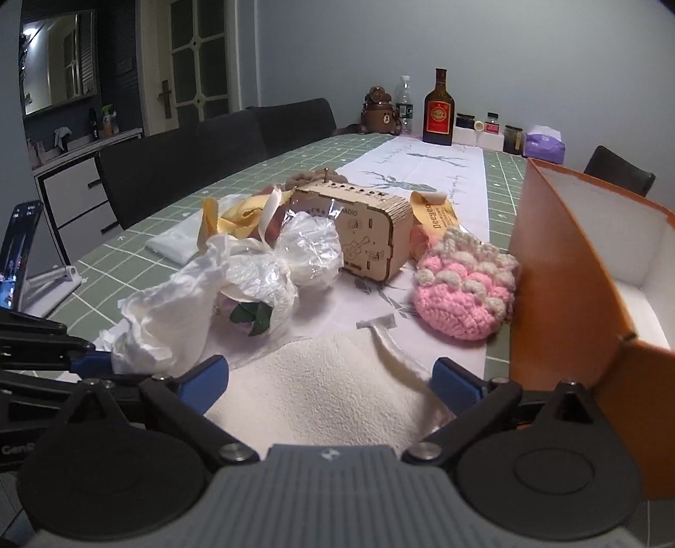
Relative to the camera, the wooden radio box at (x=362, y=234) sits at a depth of 26.7 cm.
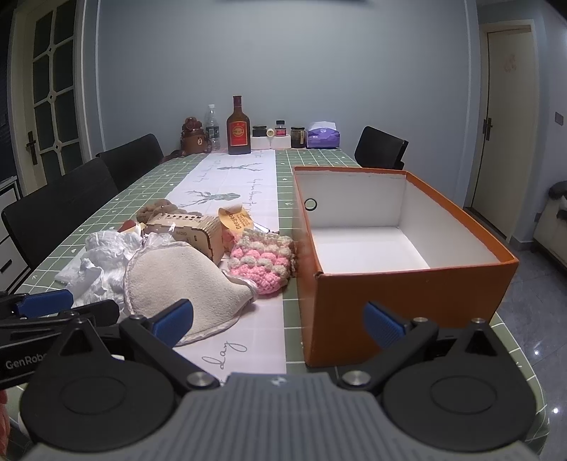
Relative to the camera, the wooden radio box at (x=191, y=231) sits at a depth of 33.3 cm.
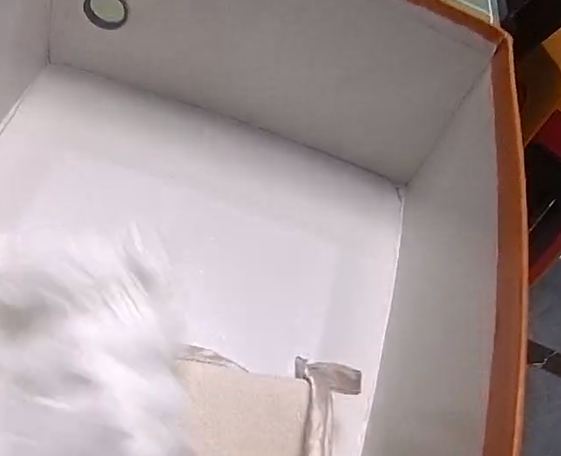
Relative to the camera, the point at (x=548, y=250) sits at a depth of 105.9 cm.
